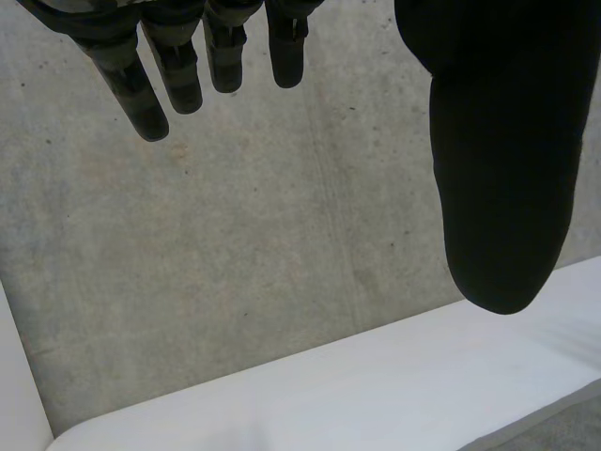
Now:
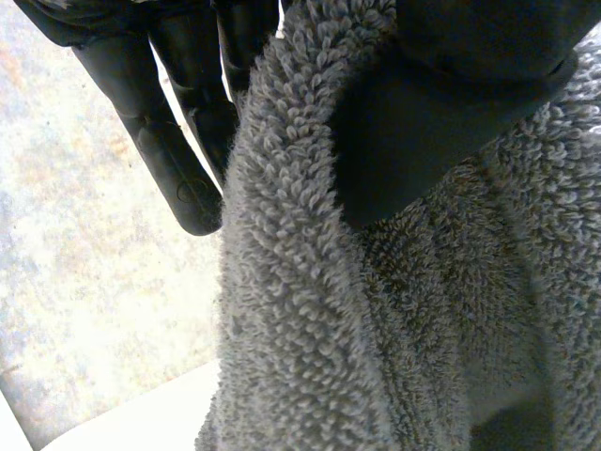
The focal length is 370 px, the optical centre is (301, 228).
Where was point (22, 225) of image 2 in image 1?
[75, 214]
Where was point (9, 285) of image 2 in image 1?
[54, 270]
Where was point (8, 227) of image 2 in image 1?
[62, 215]
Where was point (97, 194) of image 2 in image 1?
[150, 194]
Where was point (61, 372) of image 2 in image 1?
[89, 362]
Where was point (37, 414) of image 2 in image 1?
[60, 399]
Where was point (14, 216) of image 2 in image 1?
[69, 205]
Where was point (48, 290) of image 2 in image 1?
[89, 281]
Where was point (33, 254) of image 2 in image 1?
[81, 244]
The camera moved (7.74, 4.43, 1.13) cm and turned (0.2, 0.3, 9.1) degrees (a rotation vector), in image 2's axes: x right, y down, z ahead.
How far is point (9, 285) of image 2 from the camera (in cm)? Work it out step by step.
Same point in image 1: (54, 270)
Lens distortion: small
With the camera's turn undone = (54, 270) rotated by (-0.2, -0.3, -9.1) degrees = (61, 310)
Parallax in x = 61 - 9 = 52 px
Pixels from centre = 61 - 301 = -240 px
Depth = (focal length * move right - pixels from centre * move ahead) / parallax = (370 * 7.74 - (-240) * 1.13) / 52 = (2863.8 - (-271.2)) / 52 = 3135 / 52 = 60.3 cm
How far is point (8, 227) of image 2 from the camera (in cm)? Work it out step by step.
Same point in image 1: (62, 215)
Lens distortion: small
With the camera's turn undone = (62, 215) rotated by (-0.2, -0.3, -9.1) degrees = (60, 254)
Parallax in x = 60 - 8 = 52 px
Pixels from centre = 60 - 301 = -241 px
Depth = (focal length * move right - pixels from centre * move ahead) / parallax = (370 * 7.74 - (-241) * 1.13) / 52 = (2863.8 - (-272.33)) / 52 = 3136.13 / 52 = 60.3 cm
